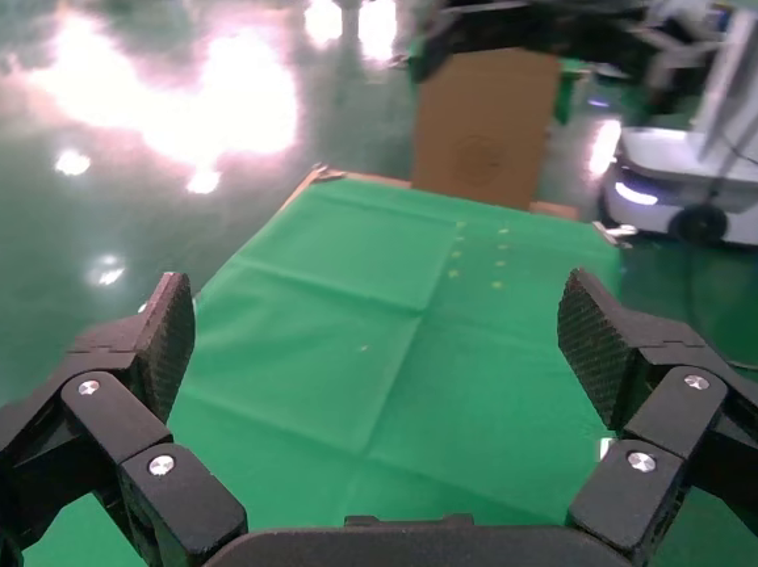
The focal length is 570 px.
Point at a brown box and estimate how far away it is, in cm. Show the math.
Position in the image: (490, 93)
Opposite edges: (416, 108), (546, 135)
Size in pixels = sqrt((546 - 416)^2 + (135 - 108)^2) = 133 px
Real size ≈ 41.0 cm
Distance = focal length * real size / size in pixels = 570 * 41.0 / 133 = 175.7 cm
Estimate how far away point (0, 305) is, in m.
2.02
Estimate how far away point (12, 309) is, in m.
2.01
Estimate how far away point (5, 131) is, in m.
3.12
